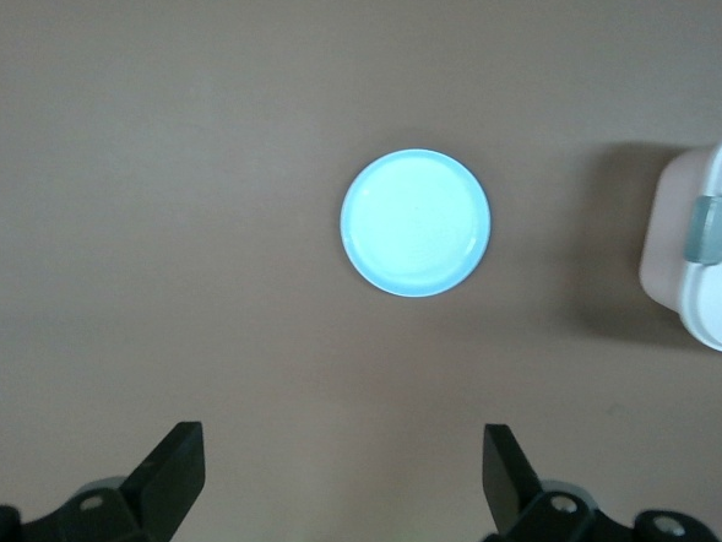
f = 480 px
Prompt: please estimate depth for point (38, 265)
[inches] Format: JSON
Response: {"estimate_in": 25.7}

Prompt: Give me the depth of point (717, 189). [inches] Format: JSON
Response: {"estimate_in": 17.5}

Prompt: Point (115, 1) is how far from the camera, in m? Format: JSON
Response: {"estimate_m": 0.593}

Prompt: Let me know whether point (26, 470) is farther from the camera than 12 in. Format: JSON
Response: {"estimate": true}

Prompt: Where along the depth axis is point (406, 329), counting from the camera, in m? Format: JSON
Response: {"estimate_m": 0.640}

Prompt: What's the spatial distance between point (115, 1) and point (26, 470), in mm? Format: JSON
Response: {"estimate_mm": 665}

